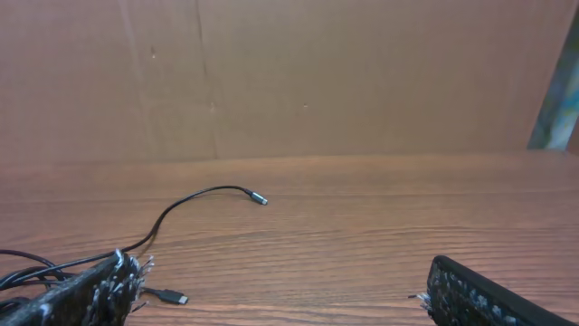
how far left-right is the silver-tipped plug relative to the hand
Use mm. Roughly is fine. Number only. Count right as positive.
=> -52
